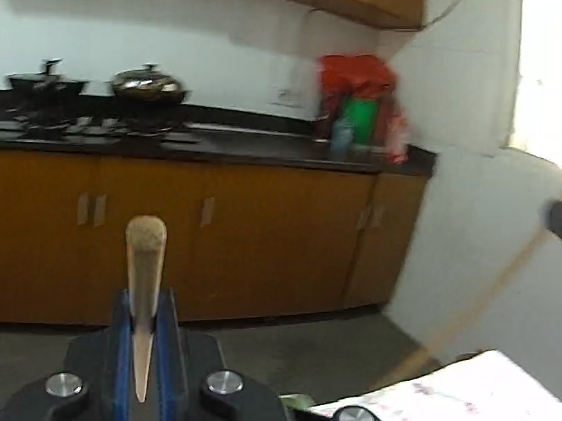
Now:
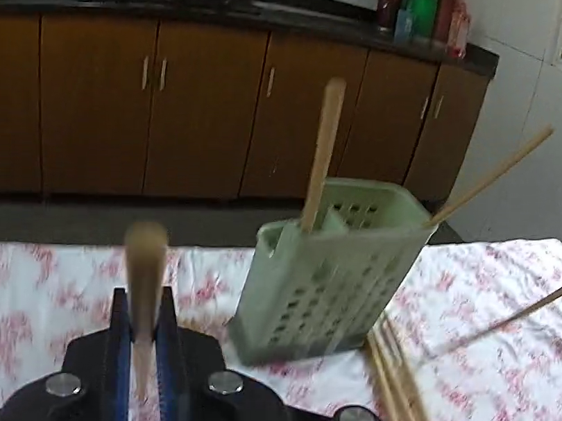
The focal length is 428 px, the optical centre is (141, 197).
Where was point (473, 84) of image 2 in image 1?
[412, 187]
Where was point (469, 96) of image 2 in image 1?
[408, 199]
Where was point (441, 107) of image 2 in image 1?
[380, 215]
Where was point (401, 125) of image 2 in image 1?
[340, 238]
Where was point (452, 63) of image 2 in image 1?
[389, 170]
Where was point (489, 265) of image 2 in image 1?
[413, 406]
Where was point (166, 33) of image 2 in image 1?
[103, 169]
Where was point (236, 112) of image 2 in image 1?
[173, 242]
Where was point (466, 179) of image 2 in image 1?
[409, 278]
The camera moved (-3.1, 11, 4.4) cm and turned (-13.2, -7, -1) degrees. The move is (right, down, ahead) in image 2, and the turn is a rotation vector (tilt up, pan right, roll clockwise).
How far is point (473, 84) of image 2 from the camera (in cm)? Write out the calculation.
Same point in image 1: (412, 187)
Lens distortion: too large to triangulate
Depth by eye ~ 138.3 cm
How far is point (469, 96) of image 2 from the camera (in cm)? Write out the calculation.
Same point in image 1: (408, 199)
Lens distortion: too large to triangulate
Depth by eye ~ 141.1 cm
